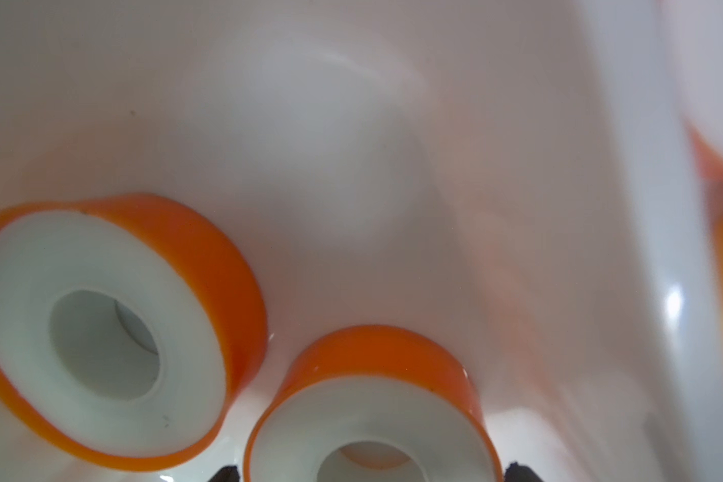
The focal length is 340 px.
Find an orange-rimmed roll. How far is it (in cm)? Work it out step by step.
Pixel: (111, 312)
Opposite edges: (32, 429), (177, 203)
Size in the image = √((177 − 32)² + (429 − 203)²) = 269 px
Physical size ≈ 7.5 cm
Distance = focal length × physical size ÷ size in the image = 340 × 7.5 ÷ 269 = 9.5 cm
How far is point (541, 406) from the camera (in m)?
0.111
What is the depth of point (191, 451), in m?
0.097
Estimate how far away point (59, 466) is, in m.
0.109
